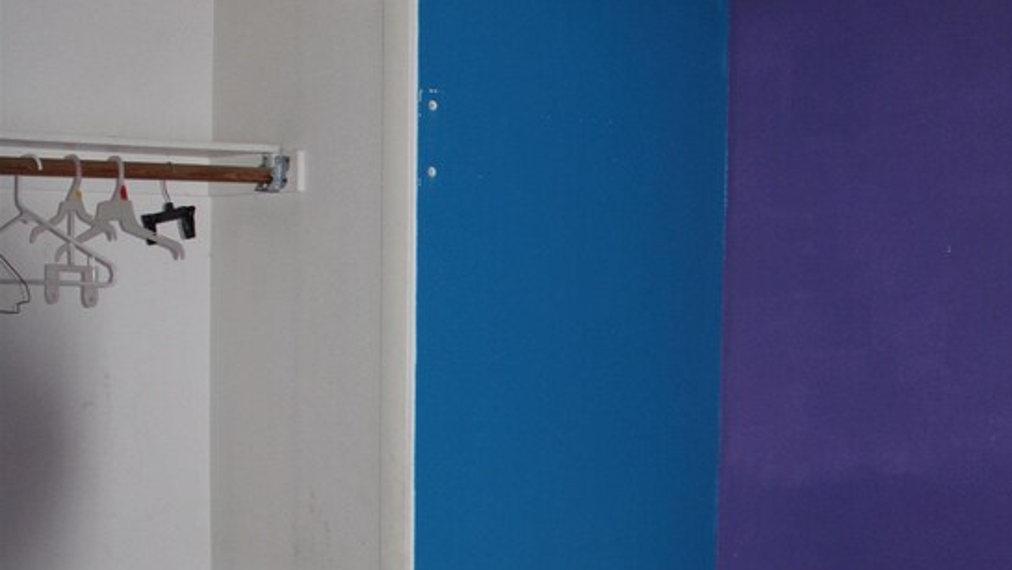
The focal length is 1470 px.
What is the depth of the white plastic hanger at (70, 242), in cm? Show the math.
Edge pixels: (75, 160), (95, 306)
Actual span ≈ 30.7 cm
Apparent span = √((95 - 75)² + (306 - 160)²) = 147 px
Distance = focal length · actual span / apparent span = 1470 · 30.7 / 147 = 307.0 cm
